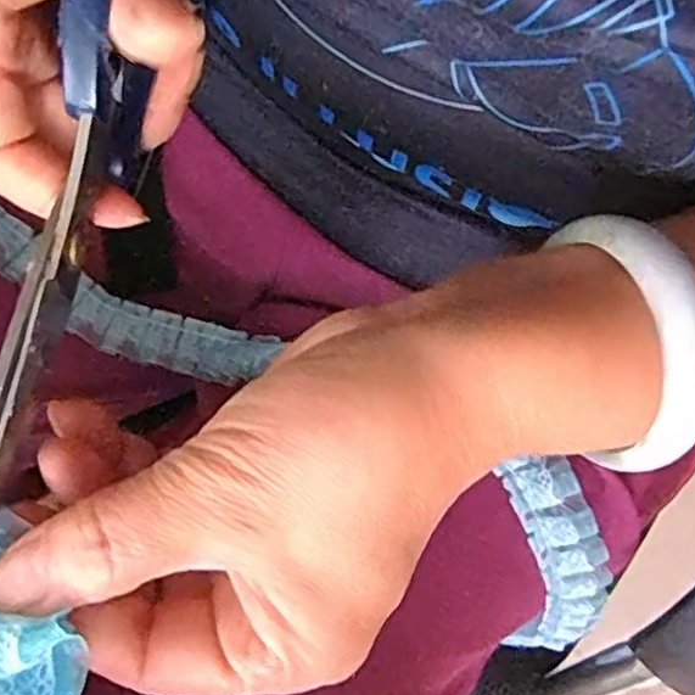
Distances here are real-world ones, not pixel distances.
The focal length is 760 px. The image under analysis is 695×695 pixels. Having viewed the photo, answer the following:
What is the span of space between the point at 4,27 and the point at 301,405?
12.3 centimetres

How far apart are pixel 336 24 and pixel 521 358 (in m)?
0.131

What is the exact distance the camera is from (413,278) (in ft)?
1.031

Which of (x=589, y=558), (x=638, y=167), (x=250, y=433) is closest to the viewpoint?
(x=250, y=433)

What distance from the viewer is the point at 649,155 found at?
21.3cm

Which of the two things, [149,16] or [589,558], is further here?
[589,558]

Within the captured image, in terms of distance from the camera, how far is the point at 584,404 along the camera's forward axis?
17.8 cm

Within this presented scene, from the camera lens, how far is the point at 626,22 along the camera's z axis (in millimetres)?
162

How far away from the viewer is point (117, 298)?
367 mm

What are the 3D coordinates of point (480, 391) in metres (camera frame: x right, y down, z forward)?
(0.029, 0.010, 0.169)

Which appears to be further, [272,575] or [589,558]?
[589,558]

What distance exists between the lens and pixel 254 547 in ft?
0.523

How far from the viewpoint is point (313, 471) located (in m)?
0.157

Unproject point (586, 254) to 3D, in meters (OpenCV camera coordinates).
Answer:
(0.063, -0.025, 0.205)

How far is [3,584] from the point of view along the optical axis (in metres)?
0.162

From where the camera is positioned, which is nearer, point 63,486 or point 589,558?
point 63,486

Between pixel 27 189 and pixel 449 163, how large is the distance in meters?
0.135

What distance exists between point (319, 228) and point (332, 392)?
0.180 m

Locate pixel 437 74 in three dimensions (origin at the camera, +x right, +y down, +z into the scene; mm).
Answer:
(27, -83, 233)

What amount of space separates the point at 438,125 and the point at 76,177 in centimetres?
11.9

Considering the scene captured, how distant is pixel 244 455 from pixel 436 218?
0.170 m

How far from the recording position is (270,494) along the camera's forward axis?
0.514 ft

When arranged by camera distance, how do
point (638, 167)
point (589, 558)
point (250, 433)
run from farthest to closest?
1. point (589, 558)
2. point (638, 167)
3. point (250, 433)
